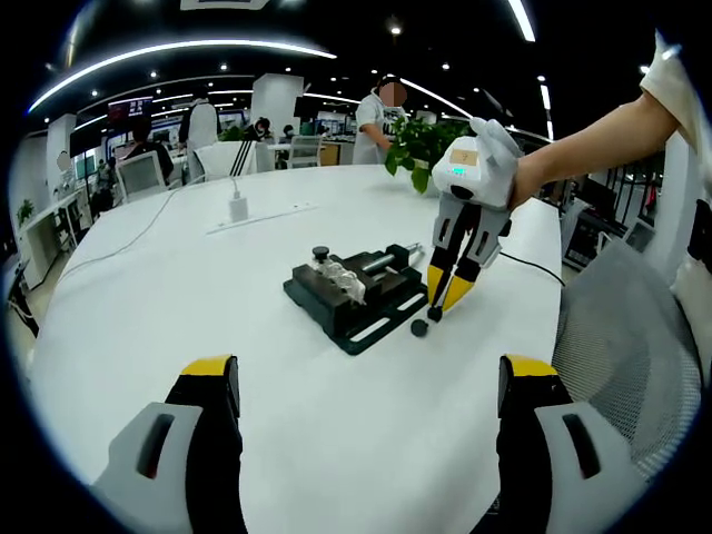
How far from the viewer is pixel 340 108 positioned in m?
5.291

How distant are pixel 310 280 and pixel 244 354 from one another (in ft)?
0.335

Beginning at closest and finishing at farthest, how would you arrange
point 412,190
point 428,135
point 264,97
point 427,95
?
1. point 428,135
2. point 412,190
3. point 264,97
4. point 427,95

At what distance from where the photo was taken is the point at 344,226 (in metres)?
0.484

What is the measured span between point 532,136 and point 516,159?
6470 millimetres

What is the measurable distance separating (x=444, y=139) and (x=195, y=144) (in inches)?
80.99

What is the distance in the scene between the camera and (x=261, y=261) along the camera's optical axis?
33.5cm

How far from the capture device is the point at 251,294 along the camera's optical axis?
26.9cm

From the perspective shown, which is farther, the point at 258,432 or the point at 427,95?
the point at 427,95

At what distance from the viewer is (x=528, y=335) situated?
241 millimetres

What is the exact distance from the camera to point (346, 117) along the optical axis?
534.4 centimetres

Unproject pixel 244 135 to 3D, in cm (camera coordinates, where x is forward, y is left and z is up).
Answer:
(268.3, 170.9, 175.6)

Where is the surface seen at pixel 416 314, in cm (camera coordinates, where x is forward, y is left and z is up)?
(27.0, -6.2, -6.6)

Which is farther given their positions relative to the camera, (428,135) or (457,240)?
(428,135)

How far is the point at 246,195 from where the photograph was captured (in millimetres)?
656

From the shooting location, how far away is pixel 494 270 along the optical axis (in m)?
0.382

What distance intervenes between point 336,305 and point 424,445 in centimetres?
14.4
